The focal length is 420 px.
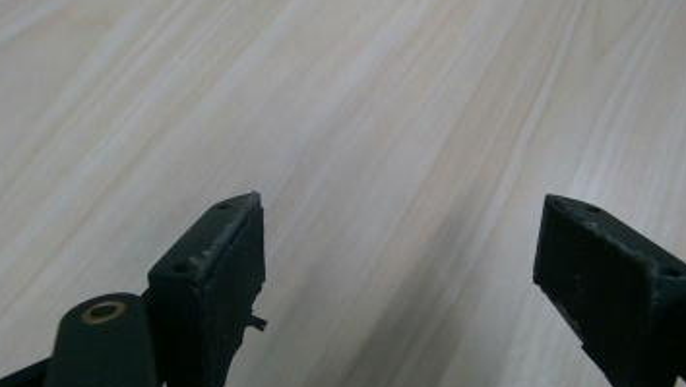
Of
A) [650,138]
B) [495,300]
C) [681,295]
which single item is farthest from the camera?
[650,138]

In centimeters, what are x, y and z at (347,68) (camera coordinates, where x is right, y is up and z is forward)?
(0.2, 4.7, 15.9)

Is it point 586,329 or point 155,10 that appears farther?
point 155,10

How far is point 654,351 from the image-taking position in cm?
6.5

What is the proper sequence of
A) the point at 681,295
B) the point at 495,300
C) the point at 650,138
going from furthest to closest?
the point at 650,138
the point at 495,300
the point at 681,295

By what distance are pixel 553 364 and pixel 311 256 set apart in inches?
3.15

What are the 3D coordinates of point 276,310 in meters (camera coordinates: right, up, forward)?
(-0.020, -0.035, 0.127)

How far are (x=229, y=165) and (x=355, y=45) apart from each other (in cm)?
6.8

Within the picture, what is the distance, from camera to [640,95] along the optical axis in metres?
0.16

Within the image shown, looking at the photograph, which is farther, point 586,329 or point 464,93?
point 464,93

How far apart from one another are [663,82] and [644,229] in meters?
0.07

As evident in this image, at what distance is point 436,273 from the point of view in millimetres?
132

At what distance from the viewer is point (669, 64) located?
164 mm

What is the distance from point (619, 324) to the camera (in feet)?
0.23

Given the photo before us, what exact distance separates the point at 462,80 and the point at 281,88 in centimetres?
6.8

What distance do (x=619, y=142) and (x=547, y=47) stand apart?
0.156ft

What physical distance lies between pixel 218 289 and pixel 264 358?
0.190 feet

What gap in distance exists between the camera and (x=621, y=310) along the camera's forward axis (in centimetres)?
6.9

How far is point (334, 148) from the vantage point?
0.482ft

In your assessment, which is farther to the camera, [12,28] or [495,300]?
[12,28]

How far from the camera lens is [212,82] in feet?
0.51

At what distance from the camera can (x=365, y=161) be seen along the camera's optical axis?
0.14 m

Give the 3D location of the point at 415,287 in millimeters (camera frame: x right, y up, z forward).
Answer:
(23, -29, 130)
